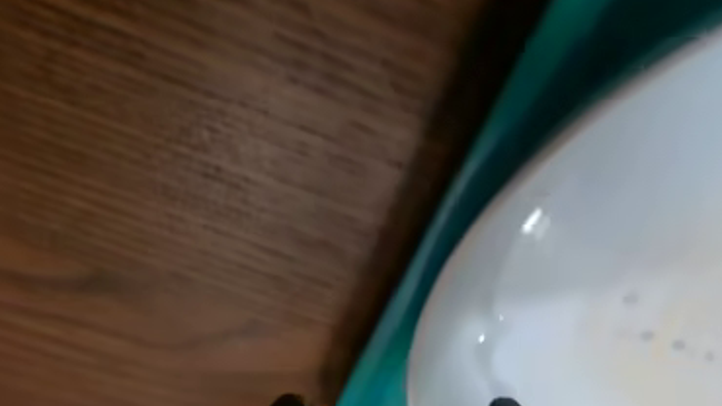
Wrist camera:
The white plate seen at [707, 258] is how far from the camera? Answer: roughly 11.4 centimetres
What's the as-the-crow-flies distance from the point at [71, 324] to the white plate seen at [707, 258]? Answer: roughly 14.6 centimetres
what is distance of the point at [71, 324] to the camera Answer: roughly 16.1 centimetres
Estimate the distance between the camera and the point at [615, 399]. Answer: roughly 14.4 centimetres
